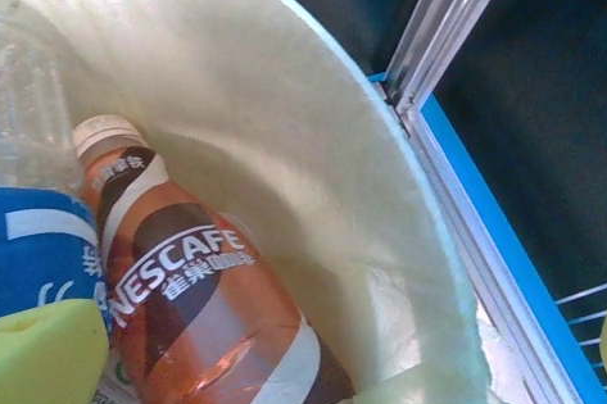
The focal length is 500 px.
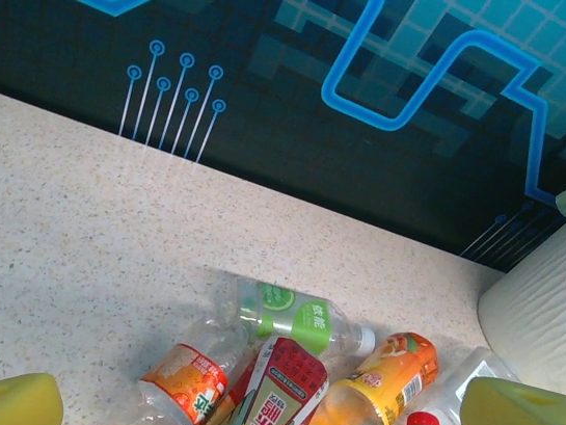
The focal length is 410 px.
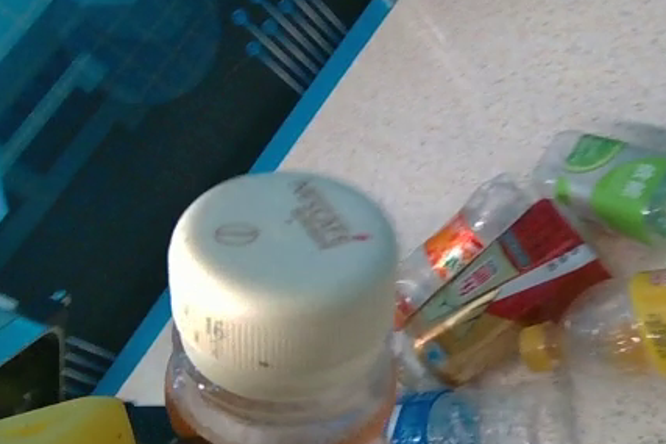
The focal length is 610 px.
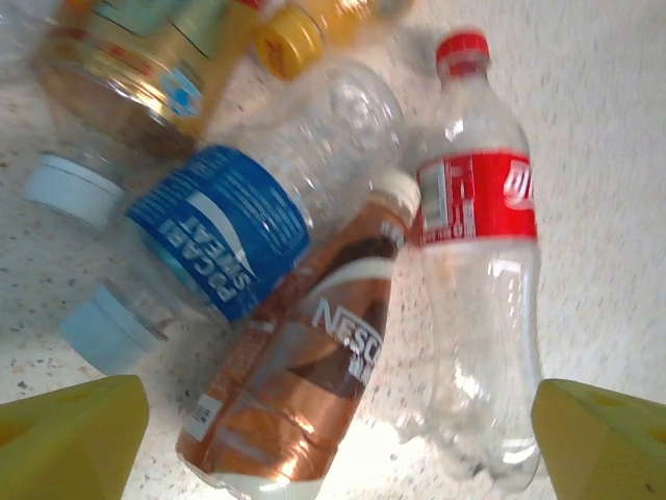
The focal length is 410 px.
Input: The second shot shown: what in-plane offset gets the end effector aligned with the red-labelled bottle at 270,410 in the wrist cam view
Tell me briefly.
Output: You'd go 0.008 metres right and 0.165 metres down.
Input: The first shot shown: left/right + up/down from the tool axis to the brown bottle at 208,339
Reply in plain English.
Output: 0.042 metres left and 0.048 metres down to line up with the brown bottle at 208,339.
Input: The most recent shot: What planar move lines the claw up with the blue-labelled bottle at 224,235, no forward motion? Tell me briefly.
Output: Move 0.040 metres left and 0.014 metres up.
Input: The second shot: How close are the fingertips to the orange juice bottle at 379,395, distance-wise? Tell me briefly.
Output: I'd put it at 0.292 metres.
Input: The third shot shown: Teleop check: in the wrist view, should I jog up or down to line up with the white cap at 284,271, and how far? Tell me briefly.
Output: 0.027 metres up relative to the gripper axis.
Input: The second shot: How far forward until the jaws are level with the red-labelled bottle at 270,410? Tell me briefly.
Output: Approximately 0.140 metres.
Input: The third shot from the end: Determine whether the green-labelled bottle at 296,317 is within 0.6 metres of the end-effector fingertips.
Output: yes
